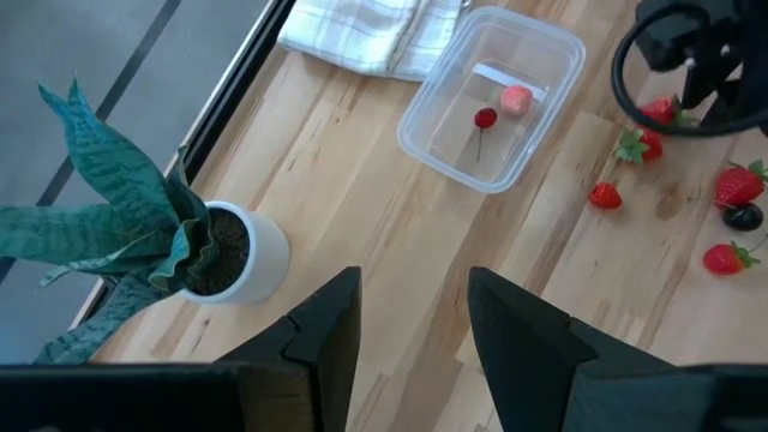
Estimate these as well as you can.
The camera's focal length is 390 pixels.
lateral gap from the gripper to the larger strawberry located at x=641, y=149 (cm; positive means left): -23
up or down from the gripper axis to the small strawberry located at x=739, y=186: down
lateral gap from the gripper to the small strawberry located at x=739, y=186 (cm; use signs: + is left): -29
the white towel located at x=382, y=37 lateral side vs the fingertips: left
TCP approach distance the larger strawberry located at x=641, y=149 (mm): 266
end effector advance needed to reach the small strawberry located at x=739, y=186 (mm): 225
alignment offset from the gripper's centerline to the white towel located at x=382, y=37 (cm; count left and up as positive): (2, 10)
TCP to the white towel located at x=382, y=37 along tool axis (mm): 377
